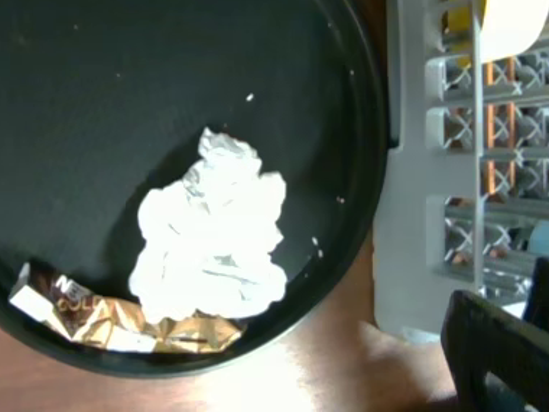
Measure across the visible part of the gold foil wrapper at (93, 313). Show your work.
Actual span ≈ 14.7 cm
Endpoints: (11, 290), (221, 351)
Span in pixels = √((221 - 11)² + (351 - 290)²) = 219 px
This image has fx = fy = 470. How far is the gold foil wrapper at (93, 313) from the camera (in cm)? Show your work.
Distance from the camera = focal length · actual span / span in pixels = 470 · 14.7 / 219 = 31.5 cm
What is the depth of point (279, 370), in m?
0.396
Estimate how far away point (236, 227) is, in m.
0.348
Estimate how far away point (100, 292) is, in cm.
33.4
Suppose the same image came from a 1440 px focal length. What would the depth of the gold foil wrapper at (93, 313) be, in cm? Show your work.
Distance from the camera = focal length · actual span / span in pixels = 1440 · 14.7 / 219 = 96.7 cm
